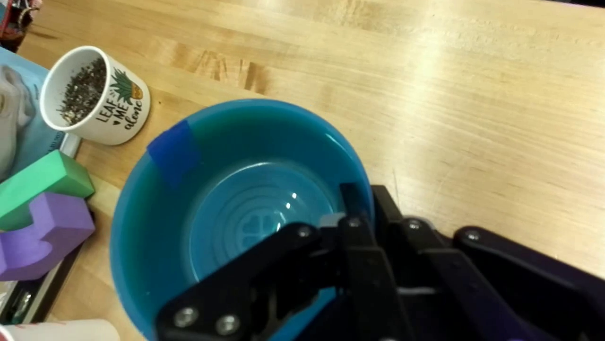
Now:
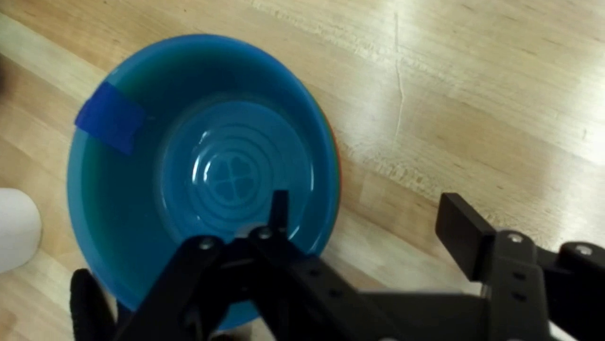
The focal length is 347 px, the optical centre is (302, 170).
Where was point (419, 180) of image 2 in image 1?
hidden
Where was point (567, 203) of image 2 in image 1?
hidden
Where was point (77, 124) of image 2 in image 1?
moved
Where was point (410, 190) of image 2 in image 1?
hidden
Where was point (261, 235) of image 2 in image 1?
on the gripper
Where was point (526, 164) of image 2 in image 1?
hidden
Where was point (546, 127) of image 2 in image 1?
hidden
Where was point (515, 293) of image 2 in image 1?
on the gripper
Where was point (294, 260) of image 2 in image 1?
on the gripper
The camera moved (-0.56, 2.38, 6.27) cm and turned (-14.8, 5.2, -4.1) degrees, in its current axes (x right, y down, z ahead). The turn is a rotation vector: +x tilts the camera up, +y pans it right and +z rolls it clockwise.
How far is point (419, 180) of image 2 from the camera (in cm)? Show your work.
Same point in image 1: hidden, so can't triangulate
Depth by eye ≈ 19.2 cm
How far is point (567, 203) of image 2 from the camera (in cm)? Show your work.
Same point in image 1: hidden, so can't triangulate
Depth by eye ≈ 17.5 cm
